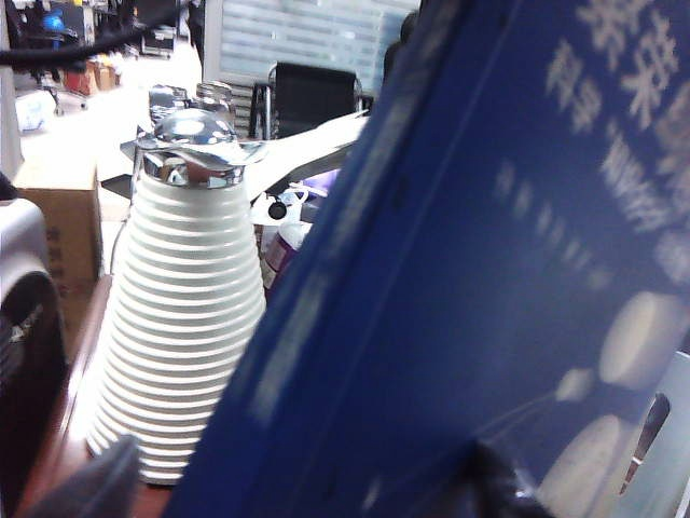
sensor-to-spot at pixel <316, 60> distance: 2.42 metres
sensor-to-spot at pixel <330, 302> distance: 0.06 metres
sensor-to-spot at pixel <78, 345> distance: 0.49 metres
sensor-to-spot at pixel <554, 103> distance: 0.08 metres
